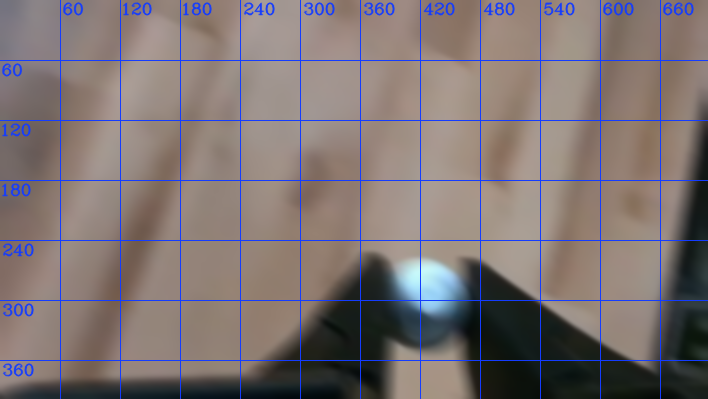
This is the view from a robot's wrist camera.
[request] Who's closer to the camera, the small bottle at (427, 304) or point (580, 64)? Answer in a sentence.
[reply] The closer one is the small bottle at (427, 304).
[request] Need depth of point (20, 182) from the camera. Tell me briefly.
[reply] Roughly 24.8 cm from the viewpoint.
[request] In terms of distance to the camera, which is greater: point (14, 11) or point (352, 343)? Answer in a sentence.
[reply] My answer is point (14, 11).
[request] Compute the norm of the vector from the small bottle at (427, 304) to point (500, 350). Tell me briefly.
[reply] Just about 2.1 cm.
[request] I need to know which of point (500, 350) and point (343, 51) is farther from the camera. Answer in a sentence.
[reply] The more distant is point (343, 51).
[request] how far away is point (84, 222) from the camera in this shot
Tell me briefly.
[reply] About 25.2 cm.
